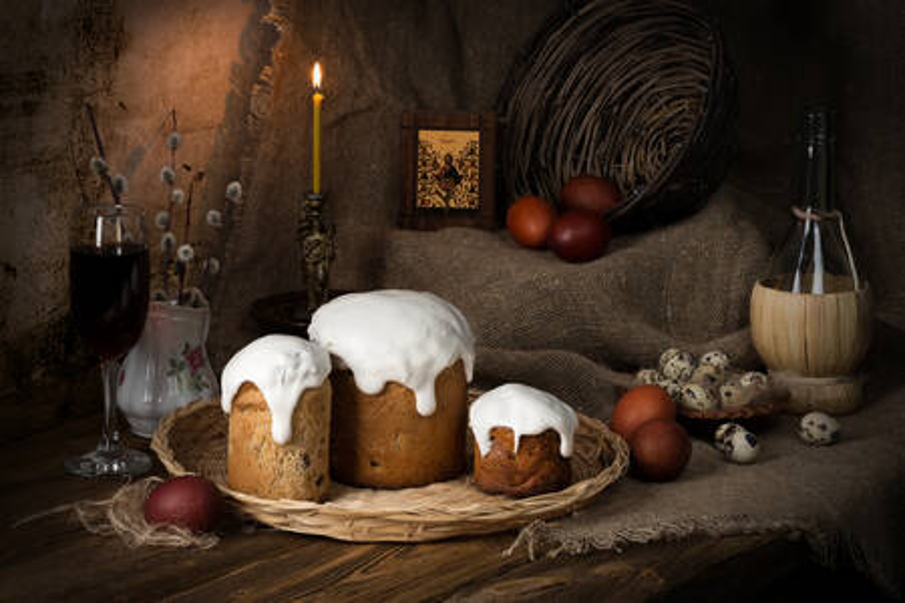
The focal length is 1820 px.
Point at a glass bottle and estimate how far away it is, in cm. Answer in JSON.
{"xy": [815, 290], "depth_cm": 159.7}
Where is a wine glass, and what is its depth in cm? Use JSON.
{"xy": [109, 316], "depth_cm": 136.8}
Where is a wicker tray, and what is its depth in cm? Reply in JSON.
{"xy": [389, 505], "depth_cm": 133.5}
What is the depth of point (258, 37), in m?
1.727
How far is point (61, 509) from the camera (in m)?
1.342
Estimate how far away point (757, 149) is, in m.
1.938
